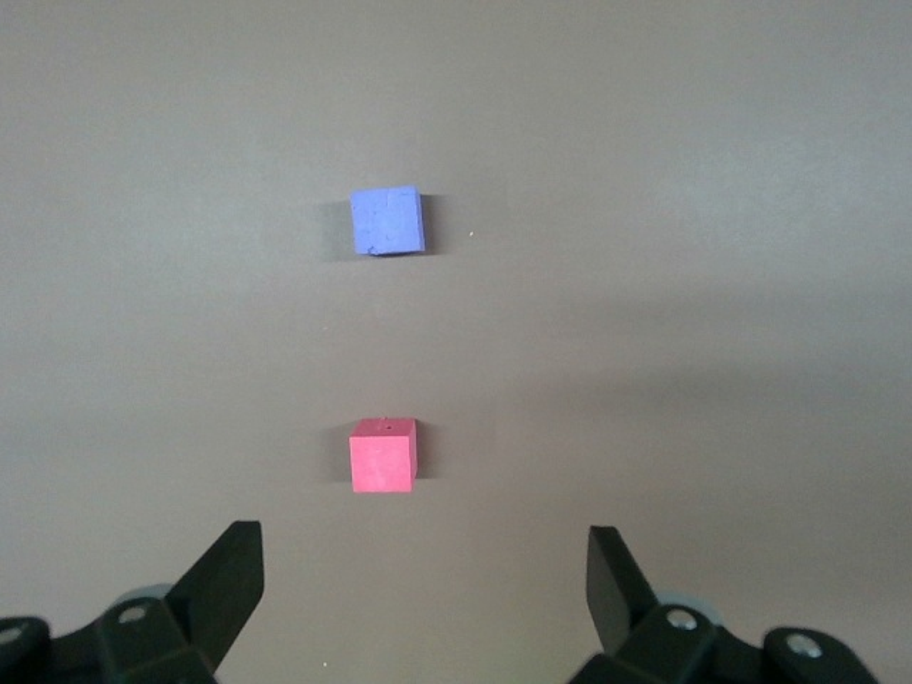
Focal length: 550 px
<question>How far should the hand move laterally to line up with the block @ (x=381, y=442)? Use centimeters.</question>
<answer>left by 6.9</answer>
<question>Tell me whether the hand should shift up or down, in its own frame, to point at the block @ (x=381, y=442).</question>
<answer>down</answer>
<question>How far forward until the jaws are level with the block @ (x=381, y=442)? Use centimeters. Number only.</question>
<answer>38.2</answer>
